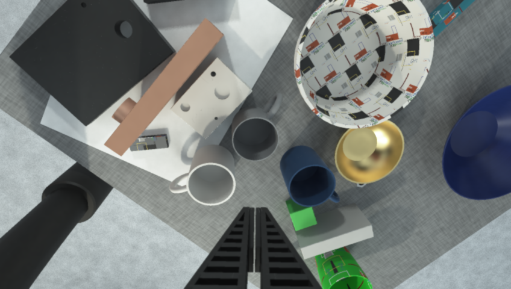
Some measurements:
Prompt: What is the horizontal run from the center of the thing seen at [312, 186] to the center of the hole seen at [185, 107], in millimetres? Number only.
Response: 235

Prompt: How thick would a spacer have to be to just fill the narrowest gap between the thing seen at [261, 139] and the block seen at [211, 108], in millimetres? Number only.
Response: 12

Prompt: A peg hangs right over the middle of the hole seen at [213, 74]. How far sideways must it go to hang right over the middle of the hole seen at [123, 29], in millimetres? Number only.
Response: 139

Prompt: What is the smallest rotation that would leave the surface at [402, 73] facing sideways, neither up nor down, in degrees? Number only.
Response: 14

